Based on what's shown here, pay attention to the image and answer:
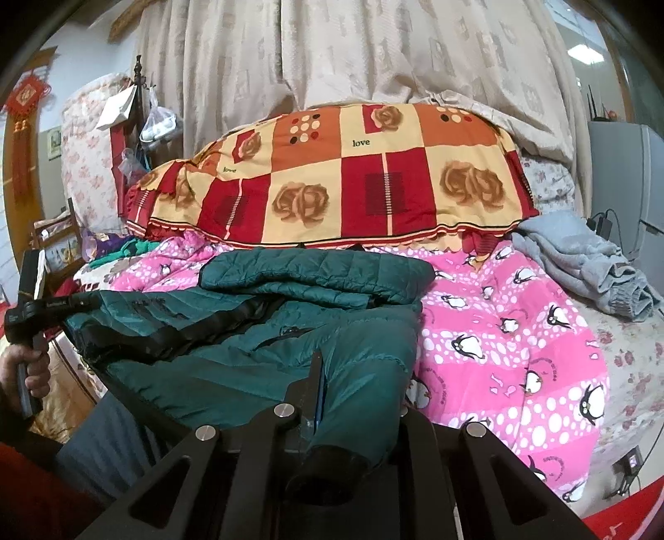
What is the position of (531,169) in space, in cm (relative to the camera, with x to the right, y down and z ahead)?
(62.8, -40.0, 56.3)

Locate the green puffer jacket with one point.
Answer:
(257, 332)

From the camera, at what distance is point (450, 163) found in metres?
0.619

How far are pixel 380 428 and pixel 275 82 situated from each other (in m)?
1.294

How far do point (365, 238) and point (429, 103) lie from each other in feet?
2.153

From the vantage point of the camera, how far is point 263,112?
1005 millimetres

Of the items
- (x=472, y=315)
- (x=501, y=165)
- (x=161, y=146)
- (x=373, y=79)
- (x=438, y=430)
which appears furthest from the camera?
(x=161, y=146)

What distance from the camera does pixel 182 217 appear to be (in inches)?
29.80

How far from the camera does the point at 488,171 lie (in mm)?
566

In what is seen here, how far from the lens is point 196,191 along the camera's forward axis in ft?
2.664

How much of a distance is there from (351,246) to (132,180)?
1156 millimetres

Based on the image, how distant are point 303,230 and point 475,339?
1.923 feet

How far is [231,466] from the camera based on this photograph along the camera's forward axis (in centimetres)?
6.1

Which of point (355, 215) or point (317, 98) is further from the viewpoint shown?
point (317, 98)

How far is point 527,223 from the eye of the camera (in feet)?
1.559

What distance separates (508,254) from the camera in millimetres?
480

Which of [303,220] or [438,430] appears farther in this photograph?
[303,220]

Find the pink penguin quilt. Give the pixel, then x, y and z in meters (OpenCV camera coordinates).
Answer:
[519, 353], at (0.271, 0.087, 0.299)

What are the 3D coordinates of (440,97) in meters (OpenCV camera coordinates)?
(0.424, -0.792, 0.736)
